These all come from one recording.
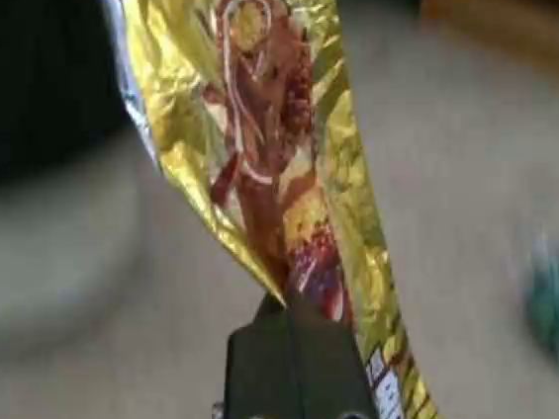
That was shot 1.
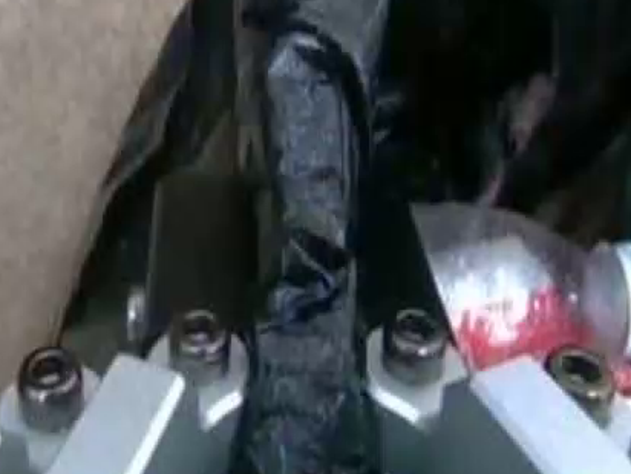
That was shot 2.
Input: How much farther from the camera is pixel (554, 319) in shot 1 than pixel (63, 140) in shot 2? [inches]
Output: 2.9 in
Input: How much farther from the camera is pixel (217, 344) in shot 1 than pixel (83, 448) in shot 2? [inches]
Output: 11.9 in
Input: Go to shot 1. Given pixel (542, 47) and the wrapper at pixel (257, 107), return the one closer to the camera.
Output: the wrapper at pixel (257, 107)
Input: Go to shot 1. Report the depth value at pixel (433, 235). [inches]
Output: 21.1 in
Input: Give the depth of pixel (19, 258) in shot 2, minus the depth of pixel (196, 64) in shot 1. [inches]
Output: 7.8 in
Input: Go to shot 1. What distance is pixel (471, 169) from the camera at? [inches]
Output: 26.0 in
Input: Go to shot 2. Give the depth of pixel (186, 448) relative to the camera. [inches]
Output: 3.3 in
